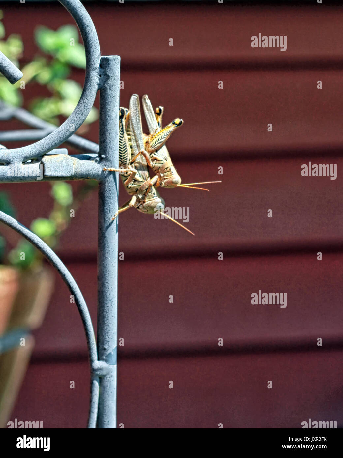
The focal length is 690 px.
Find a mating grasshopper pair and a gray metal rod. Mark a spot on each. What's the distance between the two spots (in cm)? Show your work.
Mating grasshopper pair: pixel (146, 157), depth: about 24.4 cm
Gray metal rod: pixel (108, 237), depth: about 23.3 cm
Difference across the image: about 3.1 cm
Depth difference = 24.4 - 23.3 = 1.1 cm
Distance = sqrt(difference across the image^2 + depth difference^2) = sqrt(3.1^2 + 1.1^2) = 3.3 cm
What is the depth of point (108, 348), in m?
0.238
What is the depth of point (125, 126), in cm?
24.9
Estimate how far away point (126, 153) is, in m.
0.246
